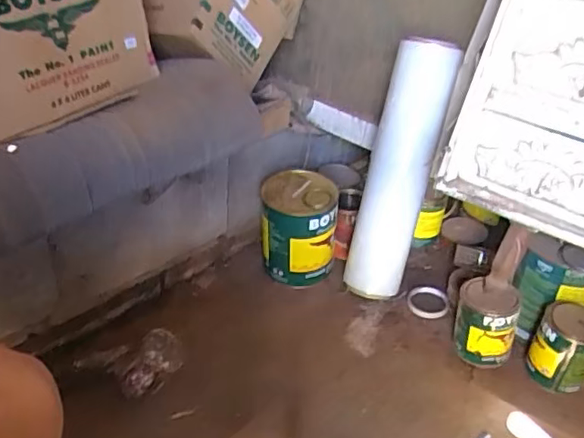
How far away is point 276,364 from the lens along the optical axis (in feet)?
3.61

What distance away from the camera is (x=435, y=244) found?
139.0 centimetres

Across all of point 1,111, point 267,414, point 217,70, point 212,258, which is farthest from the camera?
point 212,258

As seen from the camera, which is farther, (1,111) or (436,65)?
(436,65)

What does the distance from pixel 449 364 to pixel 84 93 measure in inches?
32.08

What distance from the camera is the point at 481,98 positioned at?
96.0 cm

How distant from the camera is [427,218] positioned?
1.36 meters

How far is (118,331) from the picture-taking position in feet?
3.79

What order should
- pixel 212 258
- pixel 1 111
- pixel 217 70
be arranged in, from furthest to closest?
pixel 212 258, pixel 217 70, pixel 1 111

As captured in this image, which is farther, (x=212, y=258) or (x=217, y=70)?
(x=212, y=258)

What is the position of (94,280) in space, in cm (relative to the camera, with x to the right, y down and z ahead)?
(-37.2, 11.5, 107.6)

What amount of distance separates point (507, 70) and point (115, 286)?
2.624ft

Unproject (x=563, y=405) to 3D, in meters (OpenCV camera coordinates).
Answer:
(0.470, 0.324, 1.031)

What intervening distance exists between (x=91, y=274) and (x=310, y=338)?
440 mm

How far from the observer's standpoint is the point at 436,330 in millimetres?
1180

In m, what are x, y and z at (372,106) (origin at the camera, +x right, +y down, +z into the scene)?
(0.174, -0.245, 1.272)

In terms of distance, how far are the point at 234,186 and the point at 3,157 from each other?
1.791 feet

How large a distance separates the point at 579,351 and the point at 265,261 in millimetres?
621

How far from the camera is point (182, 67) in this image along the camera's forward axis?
1134mm

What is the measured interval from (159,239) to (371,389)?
502 mm

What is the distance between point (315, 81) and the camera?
1.29 meters

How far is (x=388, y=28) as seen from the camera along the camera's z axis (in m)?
1.41

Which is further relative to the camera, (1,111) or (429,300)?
(429,300)
